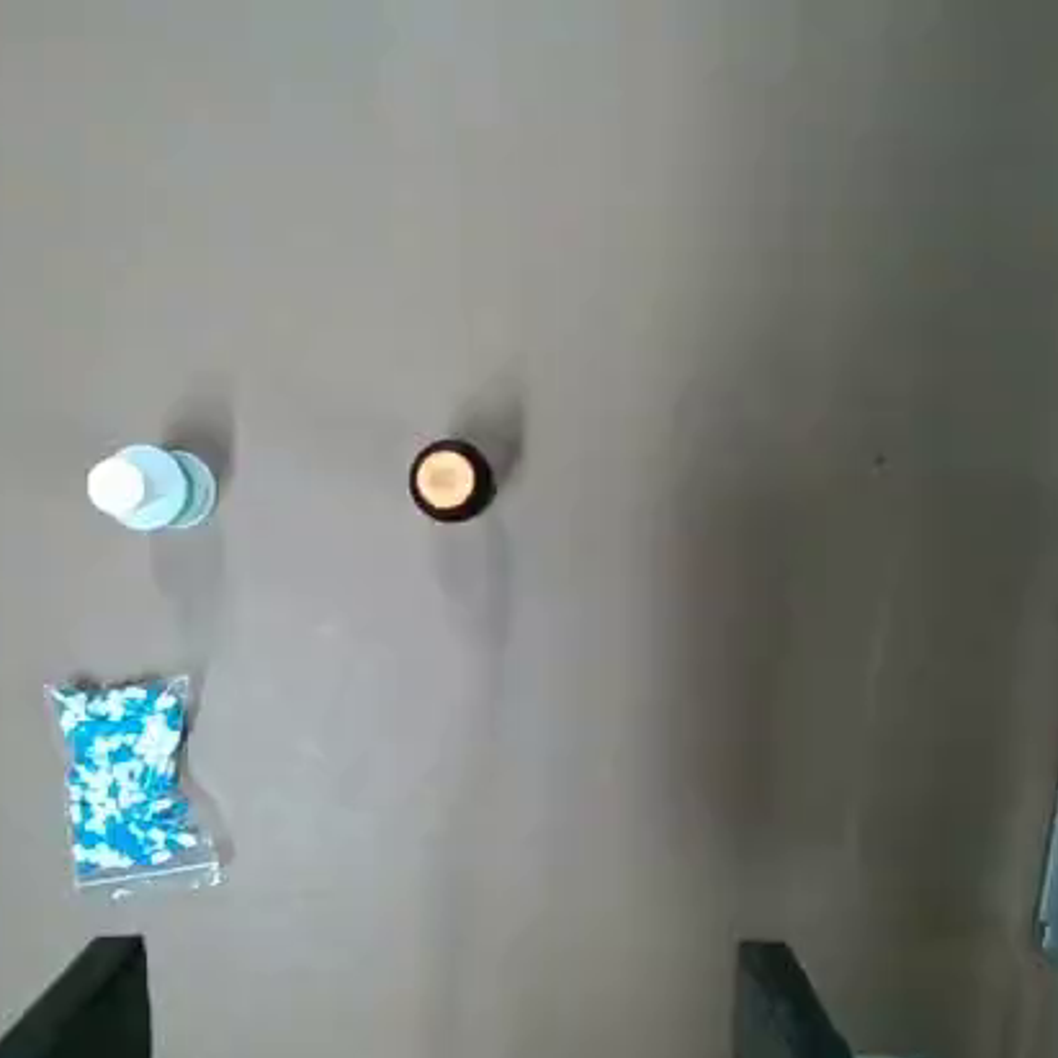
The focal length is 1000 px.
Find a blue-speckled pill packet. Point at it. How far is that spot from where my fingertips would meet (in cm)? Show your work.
Where the fingertips would meet: at (448, 956), depth ≈ 15.6 cm
Blue-speckled pill packet: at (132, 830), depth ≈ 62.6 cm
Ahead = object depth - fingertip depth = 62.6 - 15.6 = 47.0 cm
Right of the fingertips ≈ -22.3 cm
Down from the fingertips ≈ 7.4 cm
Straight-line distance = sqrt(ahead^2 + right^2 + down^2) = sqrt(47.0^2 + (-22.3)^2 + 7.4^2) = 52.5 cm
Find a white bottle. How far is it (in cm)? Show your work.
Pixel: (145, 487)
Opposite edges: (151, 446), (151, 529)
Apparent size = 529 - 446 = 83 px
True size ≈ 4.4 cm
Depth = focal length * true size / apparent size = 1000 * 4.4 / 83 = 53.0 cm
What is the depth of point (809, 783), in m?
0.618
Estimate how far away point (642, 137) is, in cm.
57.7
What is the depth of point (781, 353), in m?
0.589
